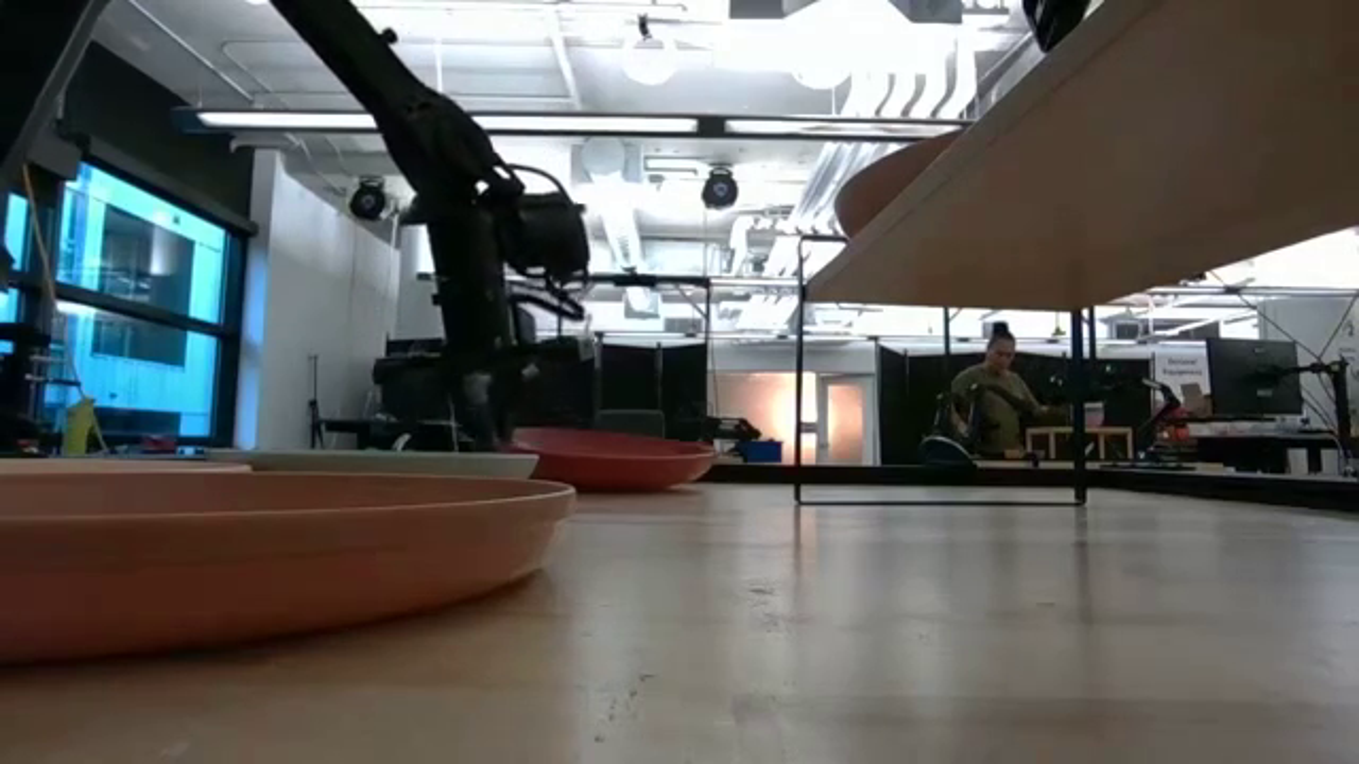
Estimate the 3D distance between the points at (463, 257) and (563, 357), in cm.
11.4
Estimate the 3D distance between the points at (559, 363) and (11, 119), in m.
0.36
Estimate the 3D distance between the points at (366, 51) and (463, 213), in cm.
13.5
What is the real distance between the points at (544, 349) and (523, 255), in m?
0.10
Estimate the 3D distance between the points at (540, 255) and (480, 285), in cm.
6.3
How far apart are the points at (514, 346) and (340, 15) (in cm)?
27.7
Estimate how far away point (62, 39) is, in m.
0.42
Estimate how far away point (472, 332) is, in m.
0.56
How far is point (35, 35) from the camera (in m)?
0.41
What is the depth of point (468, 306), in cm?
56.1
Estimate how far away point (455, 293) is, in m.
0.56
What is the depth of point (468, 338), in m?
0.56
